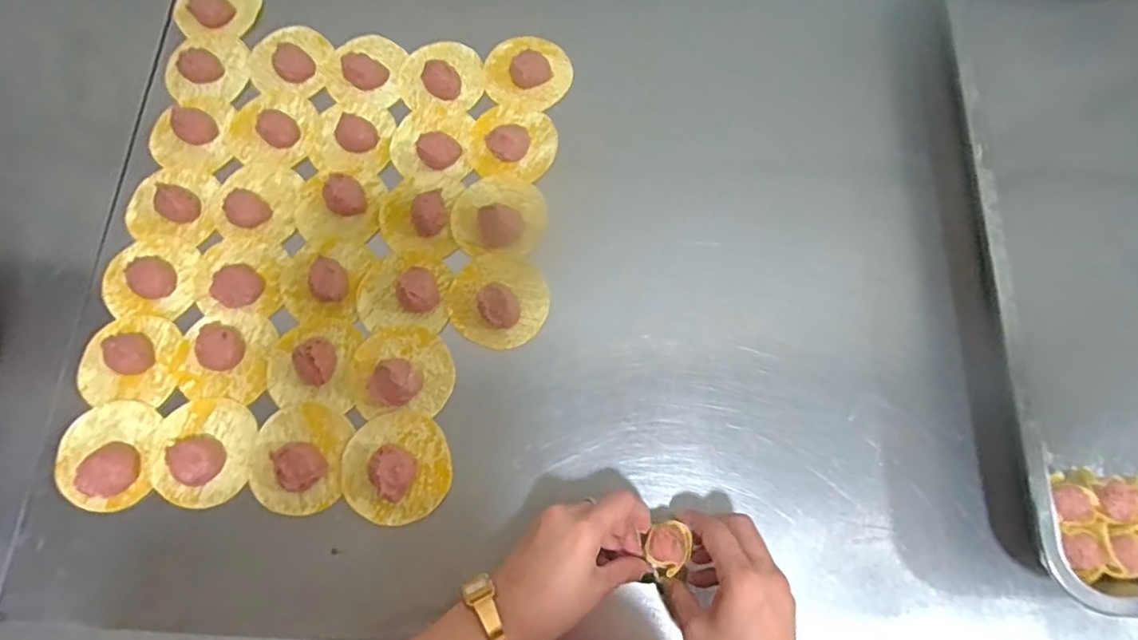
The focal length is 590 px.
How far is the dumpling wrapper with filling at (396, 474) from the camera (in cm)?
45.3
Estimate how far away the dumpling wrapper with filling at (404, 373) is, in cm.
47.0
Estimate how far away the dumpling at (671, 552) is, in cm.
41.3
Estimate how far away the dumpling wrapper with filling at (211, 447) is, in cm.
45.2
